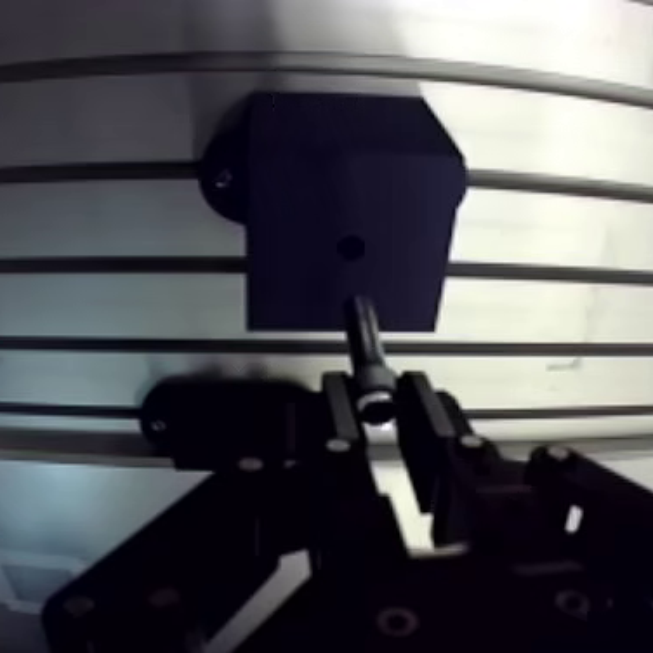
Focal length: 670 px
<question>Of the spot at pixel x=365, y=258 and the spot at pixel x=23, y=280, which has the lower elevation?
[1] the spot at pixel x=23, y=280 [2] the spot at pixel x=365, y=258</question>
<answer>1</answer>
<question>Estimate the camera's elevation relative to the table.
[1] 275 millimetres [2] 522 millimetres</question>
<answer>1</answer>
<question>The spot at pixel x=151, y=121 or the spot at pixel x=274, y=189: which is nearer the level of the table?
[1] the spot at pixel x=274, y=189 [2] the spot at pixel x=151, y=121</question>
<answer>2</answer>
